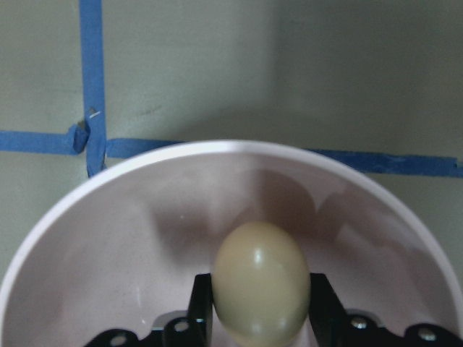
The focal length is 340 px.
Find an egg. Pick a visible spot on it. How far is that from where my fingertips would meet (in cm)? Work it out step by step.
Where the fingertips would meet: at (259, 295), depth ≈ 16.0 cm
Egg: at (261, 277), depth ≈ 13.4 cm
Forward = object depth - fingertip depth = 13.4 - 16.0 = -2.6 cm
Right of the fingertips ≈ -0.1 cm
Down from the fingertips ≈ -1.6 cm
Distance = √(forward² + right² + down²) = √((-2.6)² + (-0.1)² + (-1.6)²) = 3.1 cm
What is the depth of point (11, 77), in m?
0.152
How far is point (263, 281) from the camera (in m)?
0.133
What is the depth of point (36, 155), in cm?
16.0
